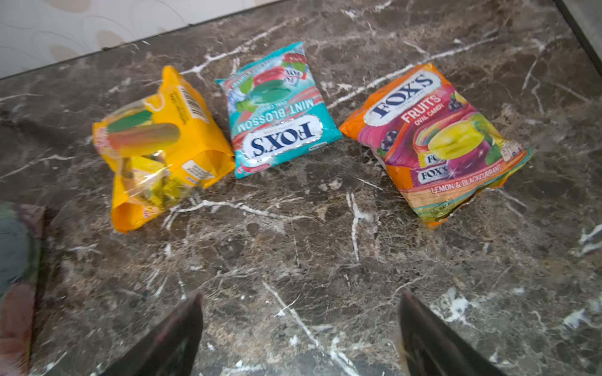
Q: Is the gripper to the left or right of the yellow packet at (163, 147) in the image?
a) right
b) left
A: a) right
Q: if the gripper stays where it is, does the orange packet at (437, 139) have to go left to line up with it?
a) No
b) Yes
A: b) Yes
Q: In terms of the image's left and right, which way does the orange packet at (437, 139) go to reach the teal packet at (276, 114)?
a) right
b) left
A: b) left
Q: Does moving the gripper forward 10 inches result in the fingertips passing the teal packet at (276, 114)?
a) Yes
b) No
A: a) Yes
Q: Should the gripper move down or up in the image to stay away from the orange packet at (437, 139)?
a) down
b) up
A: a) down
